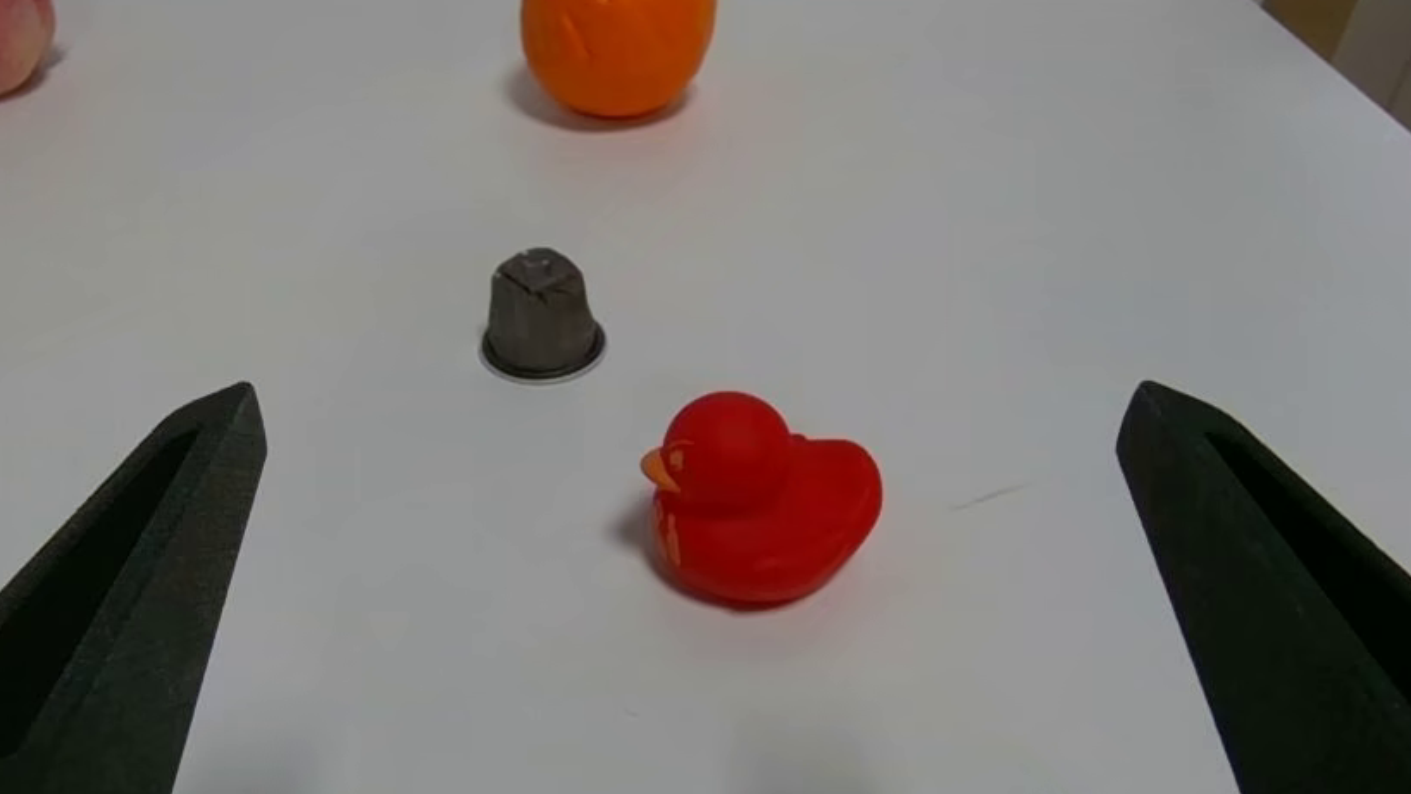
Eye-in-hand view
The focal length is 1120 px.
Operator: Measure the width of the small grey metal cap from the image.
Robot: Roughly 3.2 cm
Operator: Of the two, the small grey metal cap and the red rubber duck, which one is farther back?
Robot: The small grey metal cap
